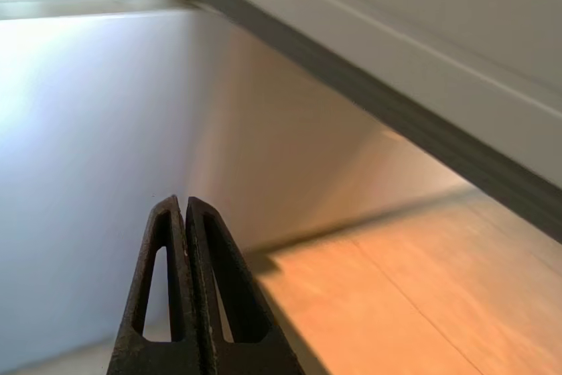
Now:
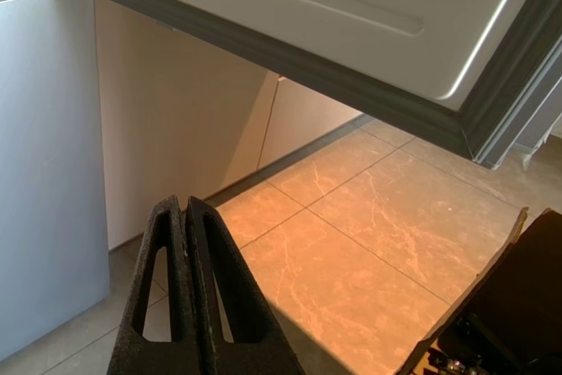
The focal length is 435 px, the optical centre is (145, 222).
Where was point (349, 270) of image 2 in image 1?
[422, 356]
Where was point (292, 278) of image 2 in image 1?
[356, 349]
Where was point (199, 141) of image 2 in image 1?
[290, 183]
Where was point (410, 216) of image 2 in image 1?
[504, 313]
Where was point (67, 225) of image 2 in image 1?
[137, 245]
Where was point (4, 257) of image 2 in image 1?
[69, 264]
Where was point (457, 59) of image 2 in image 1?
out of view
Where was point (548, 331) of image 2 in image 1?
out of view
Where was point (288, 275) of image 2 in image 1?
[352, 345]
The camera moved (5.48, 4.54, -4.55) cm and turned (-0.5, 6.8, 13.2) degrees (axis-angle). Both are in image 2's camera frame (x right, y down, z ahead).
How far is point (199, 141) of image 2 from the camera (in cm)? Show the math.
Same point in image 1: (290, 183)
Lens distortion: small
With the camera's turn undone = (290, 183) rotated by (0.5, -6.8, -13.2) degrees = (223, 155)
Disparity in x = 223 - 199 = 24 px
Pixels from centre = 223 - 145 = 78 px
Depth = (focal length · move right - pixels from centre · move ahead) / disparity = (435 · 5.48 - 78 · (-4.55)) / 24 = (2383.8 - (-354.9)) / 24 = 2738.7 / 24 = 114.1 cm
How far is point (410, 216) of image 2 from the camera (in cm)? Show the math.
Same point in image 1: (504, 313)
Lens distortion: too large to triangulate
Depth by eye ≈ 139.3 cm
